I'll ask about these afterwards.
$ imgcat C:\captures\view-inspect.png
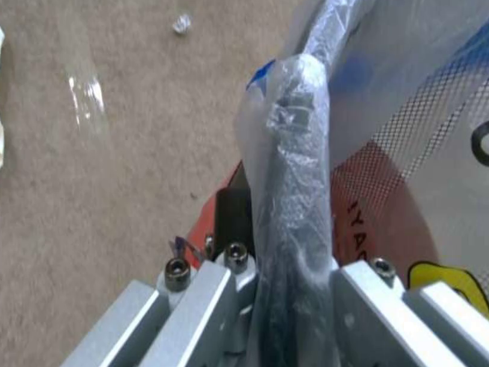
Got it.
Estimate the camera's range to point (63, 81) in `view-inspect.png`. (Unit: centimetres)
44.1
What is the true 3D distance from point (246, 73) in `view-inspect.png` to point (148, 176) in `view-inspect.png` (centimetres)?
25.1
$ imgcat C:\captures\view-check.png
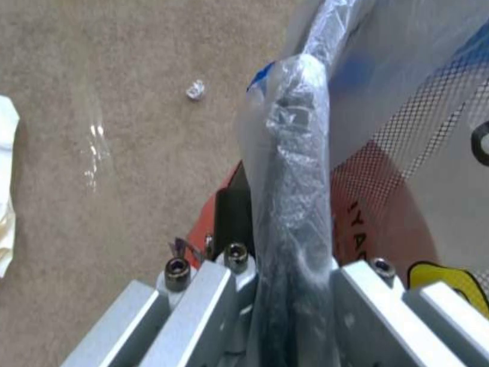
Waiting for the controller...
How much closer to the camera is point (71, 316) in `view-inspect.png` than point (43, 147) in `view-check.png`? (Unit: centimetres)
7.9
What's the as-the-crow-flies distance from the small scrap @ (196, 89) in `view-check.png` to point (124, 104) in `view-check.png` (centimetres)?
12.6
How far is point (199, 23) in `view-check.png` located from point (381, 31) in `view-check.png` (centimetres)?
53.7
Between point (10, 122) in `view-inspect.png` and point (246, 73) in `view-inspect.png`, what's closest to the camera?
point (10, 122) in `view-inspect.png`
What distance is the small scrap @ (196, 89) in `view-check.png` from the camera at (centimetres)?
52.8
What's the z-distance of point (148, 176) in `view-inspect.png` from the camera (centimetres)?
43.7
